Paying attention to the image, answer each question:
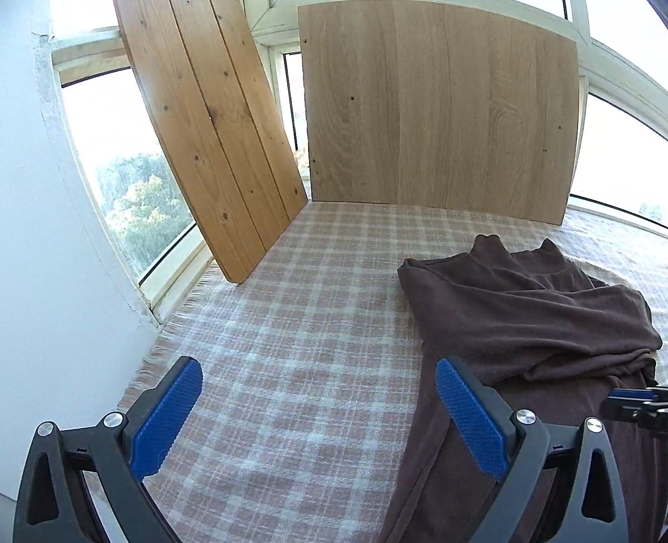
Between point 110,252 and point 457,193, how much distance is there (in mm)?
571

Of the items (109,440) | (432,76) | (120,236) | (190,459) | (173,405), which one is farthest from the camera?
(432,76)

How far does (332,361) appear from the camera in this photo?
289 millimetres

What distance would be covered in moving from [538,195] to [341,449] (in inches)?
22.67

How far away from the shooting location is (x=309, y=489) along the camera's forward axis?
18.8 centimetres

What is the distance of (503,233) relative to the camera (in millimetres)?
458

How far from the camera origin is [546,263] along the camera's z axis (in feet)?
1.158

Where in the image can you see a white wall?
(9, 238)

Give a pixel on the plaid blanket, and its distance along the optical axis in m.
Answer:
[305,312], 0.346 m

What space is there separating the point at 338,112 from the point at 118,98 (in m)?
0.381

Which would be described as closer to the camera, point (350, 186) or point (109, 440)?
point (109, 440)

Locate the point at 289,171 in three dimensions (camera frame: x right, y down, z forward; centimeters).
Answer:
(-8.3, -18.9, 51.1)

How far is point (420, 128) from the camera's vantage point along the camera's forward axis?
18.02 inches

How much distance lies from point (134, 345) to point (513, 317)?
0.446 metres

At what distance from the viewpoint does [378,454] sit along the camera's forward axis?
210 millimetres

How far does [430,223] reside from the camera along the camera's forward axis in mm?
488

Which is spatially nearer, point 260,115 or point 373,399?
point 373,399

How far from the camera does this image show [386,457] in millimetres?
207

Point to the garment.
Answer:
[537, 312]

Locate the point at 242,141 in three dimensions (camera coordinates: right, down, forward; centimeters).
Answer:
(-13.5, -19.7, 38.2)
